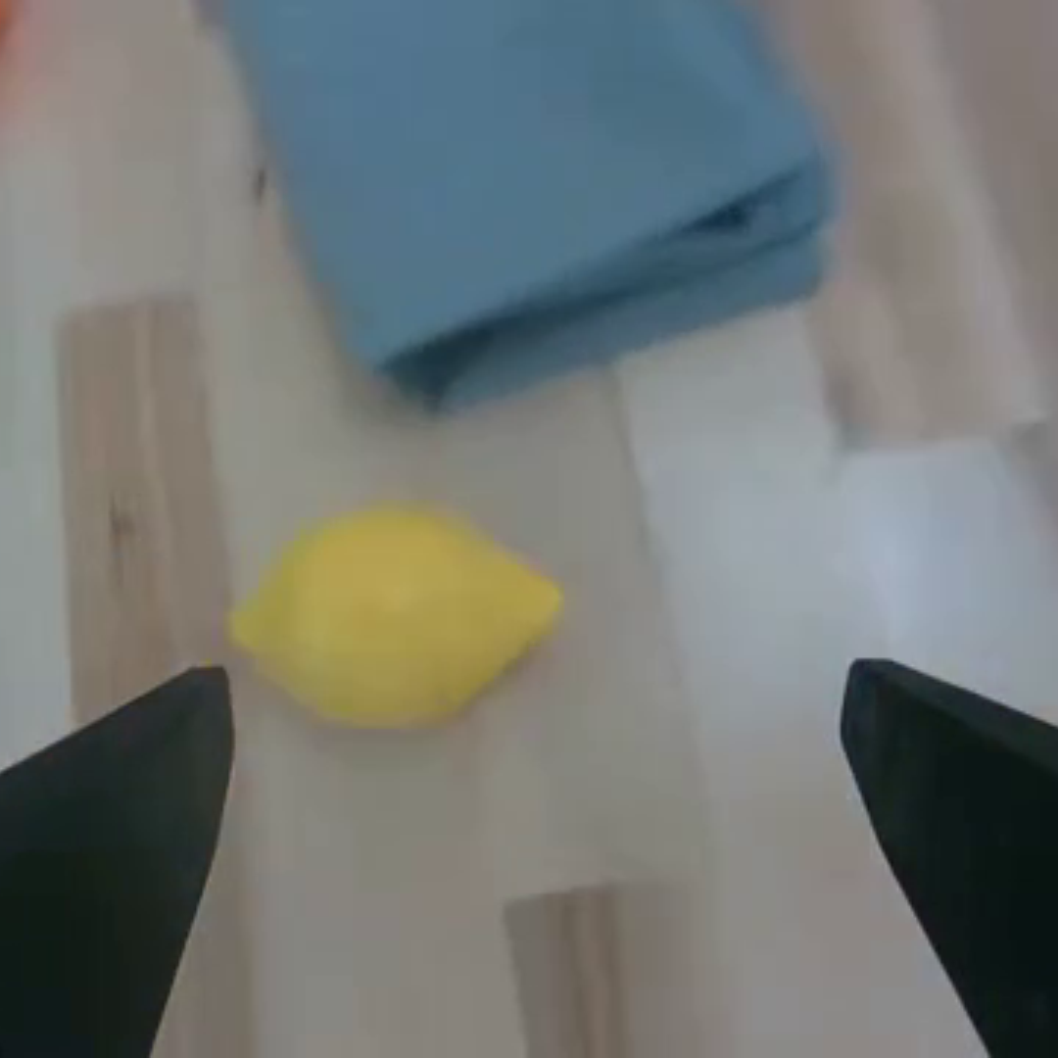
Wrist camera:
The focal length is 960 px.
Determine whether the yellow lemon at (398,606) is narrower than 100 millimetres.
yes
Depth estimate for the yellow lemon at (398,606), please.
~174 millimetres
